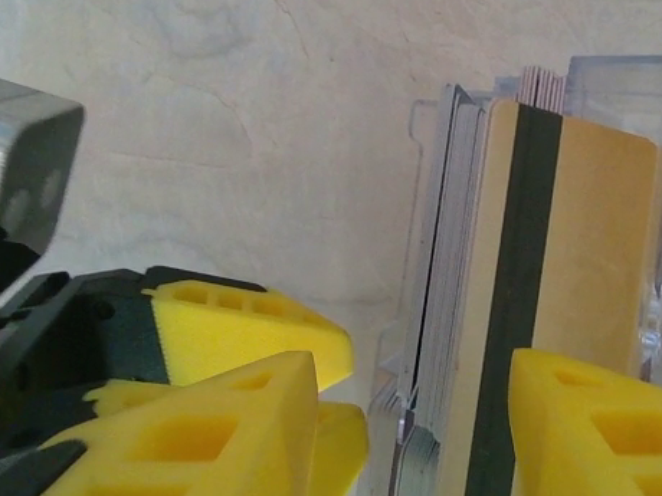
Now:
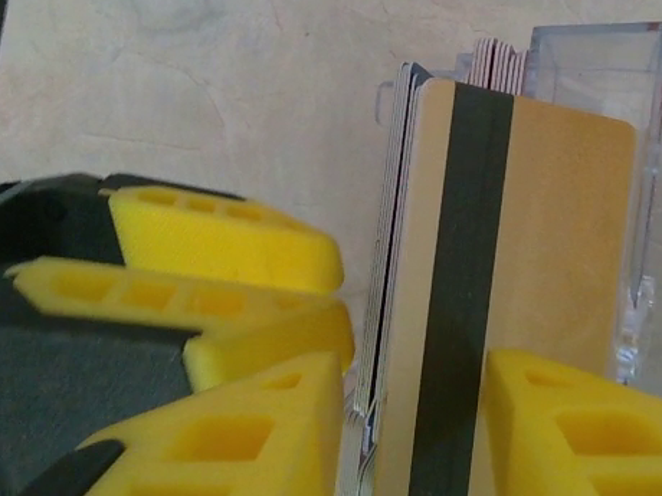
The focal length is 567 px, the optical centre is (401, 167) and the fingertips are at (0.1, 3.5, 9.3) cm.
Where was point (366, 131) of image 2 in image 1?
[387, 149]
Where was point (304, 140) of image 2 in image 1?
[329, 157]
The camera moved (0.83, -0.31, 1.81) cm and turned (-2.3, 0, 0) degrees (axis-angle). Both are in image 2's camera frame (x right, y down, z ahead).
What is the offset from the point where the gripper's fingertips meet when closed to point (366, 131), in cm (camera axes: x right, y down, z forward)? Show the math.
Same point in image 1: (387, 149)
Lens distortion: small
With the camera's turn undone = (387, 149) rotated by (2.3, 0, 0) degrees = (387, 126)
Parallax in x = 387 − 366 = 21 px
Pixels from centre = 387 − 401 = -14 px
Depth = (focal length × move right − pixels from centre × move ahead) / parallax = (567 × 0.83 − (-14) × 1.81) / 21 = (470.61 − (-25.34)) / 21 = 495.95 / 21 = 23.6 cm
Right of the camera = (x − centre x) × depth / focal length = (366 − 401) × 23.6 / 567 = -1.5 cm
Down from the camera = (y − centre y) × depth / focal length = (131 − 167) × 23.6 / 567 = -1.5 cm
From the fingertips = (right, down, depth) − fingertips = (-1.5, -1.5, 23.6) − (0.1, 3.5, 9.3) = (-1.6, -5.0, 14.3) cm
Between the fingers? no
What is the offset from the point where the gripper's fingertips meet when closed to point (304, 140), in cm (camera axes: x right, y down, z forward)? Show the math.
Same point in image 1: (329, 157)
Lens distortion: small
With the camera's turn undone = (329, 157) rotated by (2.3, 0, 0) degrees = (329, 134)
Parallax in x = 329 − 304 = 25 px
Pixels from centre = 329 − 401 = -72 px
Depth = (focal length × move right − pixels from centre × move ahead) / parallax = (567 × 0.83 − (-72) × 1.81) / 25 = (470.61 − (-130.32)) / 25 = 600.93 / 25 = 24.0 cm
Right of the camera = (x − centre x) × depth / focal length = (304 − 401) × 24.0 / 567 = -4.1 cm
Down from the camera = (y − centre y) × depth / focal length = (140 − 167) × 24.0 / 567 = -1.1 cm
From the fingertips = (right, down, depth) − fingertips = (-4.1, -1.1, 24.0) − (0.1, 3.5, 9.3) = (-4.2, -4.6, 14.7) cm
Between the fingers? no
